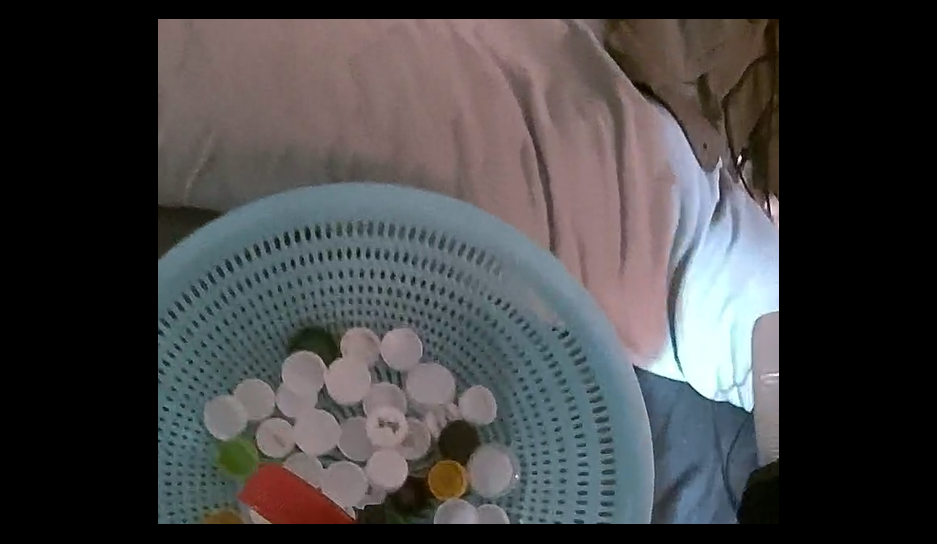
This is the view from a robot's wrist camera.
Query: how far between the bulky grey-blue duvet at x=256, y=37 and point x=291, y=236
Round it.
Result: 21cm
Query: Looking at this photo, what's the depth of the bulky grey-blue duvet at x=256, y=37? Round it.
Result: 37cm
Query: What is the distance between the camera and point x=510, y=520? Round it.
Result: 34cm
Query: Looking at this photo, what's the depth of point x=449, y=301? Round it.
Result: 36cm
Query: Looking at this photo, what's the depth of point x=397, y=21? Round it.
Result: 42cm
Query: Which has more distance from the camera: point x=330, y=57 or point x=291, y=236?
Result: point x=330, y=57
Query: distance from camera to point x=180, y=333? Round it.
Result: 27cm
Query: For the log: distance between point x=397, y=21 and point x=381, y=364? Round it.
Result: 31cm
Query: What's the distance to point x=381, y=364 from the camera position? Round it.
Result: 37cm
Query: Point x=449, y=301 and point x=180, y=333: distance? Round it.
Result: 19cm
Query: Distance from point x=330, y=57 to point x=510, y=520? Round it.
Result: 40cm
